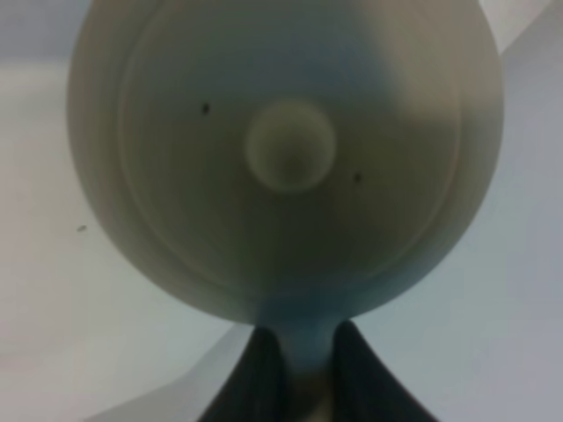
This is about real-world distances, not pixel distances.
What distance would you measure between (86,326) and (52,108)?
0.244 m

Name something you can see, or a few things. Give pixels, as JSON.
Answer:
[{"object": "brown teapot", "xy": [176, 175]}]

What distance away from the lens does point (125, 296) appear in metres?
0.391

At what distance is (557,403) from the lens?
46.7 cm

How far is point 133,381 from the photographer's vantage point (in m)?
0.630

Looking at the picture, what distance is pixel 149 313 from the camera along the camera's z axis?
454 millimetres

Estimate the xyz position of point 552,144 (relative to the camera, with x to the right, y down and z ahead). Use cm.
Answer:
(21.1, -5.4, 41.3)

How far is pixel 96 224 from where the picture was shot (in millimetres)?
284

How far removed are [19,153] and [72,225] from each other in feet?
0.231

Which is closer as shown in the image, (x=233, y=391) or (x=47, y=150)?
(x=233, y=391)

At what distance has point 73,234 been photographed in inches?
11.03

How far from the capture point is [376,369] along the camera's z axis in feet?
0.305

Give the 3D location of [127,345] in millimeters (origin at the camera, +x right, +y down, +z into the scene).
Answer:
(-141, 122, 496)

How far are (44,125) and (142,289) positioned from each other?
21.6cm

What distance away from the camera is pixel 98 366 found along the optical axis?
0.503 meters

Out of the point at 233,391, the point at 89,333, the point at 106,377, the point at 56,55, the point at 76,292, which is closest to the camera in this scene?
the point at 233,391

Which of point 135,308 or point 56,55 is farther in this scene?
point 135,308

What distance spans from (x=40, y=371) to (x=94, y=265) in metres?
0.162
